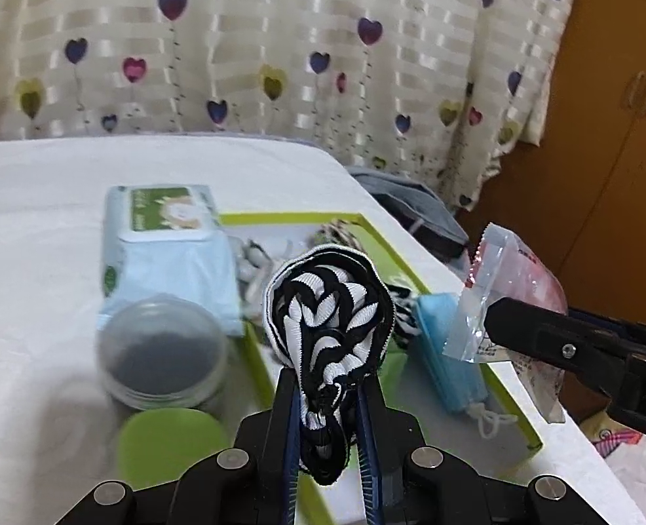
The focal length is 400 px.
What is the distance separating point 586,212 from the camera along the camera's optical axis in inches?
33.08

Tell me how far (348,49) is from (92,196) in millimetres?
651

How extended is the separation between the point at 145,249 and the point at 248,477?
195 millimetres

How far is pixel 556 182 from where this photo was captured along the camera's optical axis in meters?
0.909

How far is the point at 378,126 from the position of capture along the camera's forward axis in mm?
948

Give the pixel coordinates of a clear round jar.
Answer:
[161,354]

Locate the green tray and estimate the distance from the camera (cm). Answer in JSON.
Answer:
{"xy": [514, 419], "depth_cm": 24.1}

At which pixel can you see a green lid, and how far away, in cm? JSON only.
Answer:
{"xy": [168, 442], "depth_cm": 15.0}

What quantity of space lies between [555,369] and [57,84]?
2.498 ft

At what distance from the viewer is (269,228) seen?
372 mm

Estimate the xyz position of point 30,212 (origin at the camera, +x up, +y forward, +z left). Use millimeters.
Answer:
(54, 337, 303)

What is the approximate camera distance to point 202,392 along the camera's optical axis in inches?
7.04

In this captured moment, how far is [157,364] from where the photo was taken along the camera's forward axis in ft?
0.599

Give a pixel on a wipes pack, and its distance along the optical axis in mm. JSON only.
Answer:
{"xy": [168, 256], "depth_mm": 241}

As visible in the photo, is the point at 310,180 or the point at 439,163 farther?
the point at 439,163

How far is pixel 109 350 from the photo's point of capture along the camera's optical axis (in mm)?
179

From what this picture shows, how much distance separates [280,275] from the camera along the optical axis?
13.4 cm

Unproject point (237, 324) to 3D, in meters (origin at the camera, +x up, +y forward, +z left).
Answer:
(-0.039, 0.250, 0.054)

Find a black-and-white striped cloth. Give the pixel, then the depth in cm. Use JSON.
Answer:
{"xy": [328, 314], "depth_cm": 12.2}

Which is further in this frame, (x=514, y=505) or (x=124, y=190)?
(x=124, y=190)

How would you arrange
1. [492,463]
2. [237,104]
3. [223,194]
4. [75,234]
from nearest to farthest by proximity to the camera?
[492,463] → [75,234] → [223,194] → [237,104]

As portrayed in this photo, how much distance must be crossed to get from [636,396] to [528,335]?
55 millimetres
